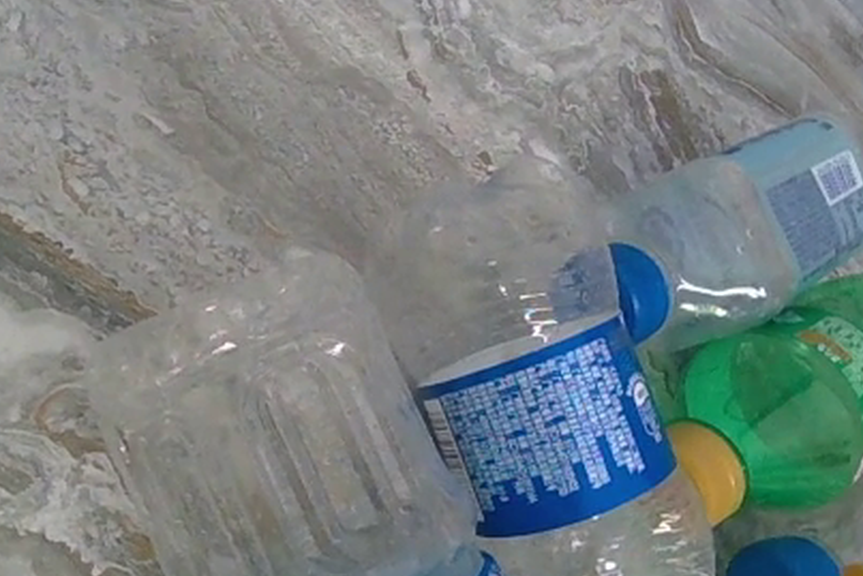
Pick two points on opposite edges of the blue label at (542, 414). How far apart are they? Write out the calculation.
Actual size ≈ 4.1 cm
Edge pixels: (519, 356), (584, 519)
Size in the image = sqrt((584 - 519)^2 + (519 - 356)^2) = 175 px
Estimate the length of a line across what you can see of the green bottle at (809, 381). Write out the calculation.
Actual size ≈ 5.4 cm
Edge pixels: (776, 319), (860, 476)
Size in the image = sqrt((860 - 776)^2 + (476 - 319)^2) = 178 px
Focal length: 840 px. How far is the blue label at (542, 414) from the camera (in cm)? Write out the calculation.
Distance from the camera = focal length * actual size / size in the image = 840 * 4.1 / 175 = 19.7 cm
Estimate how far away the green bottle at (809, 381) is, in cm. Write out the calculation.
Distance from the camera = focal length * actual size / size in the image = 840 * 5.4 / 178 = 25.5 cm
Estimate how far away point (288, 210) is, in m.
0.235
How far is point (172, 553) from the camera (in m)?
0.158
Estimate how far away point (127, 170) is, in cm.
21.2
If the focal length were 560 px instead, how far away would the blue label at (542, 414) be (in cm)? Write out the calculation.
Distance from the camera = focal length * actual size / size in the image = 560 * 4.1 / 175 = 13.1 cm
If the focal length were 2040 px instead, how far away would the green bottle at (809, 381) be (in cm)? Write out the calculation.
Distance from the camera = focal length * actual size / size in the image = 2040 * 5.4 / 178 = 61.9 cm
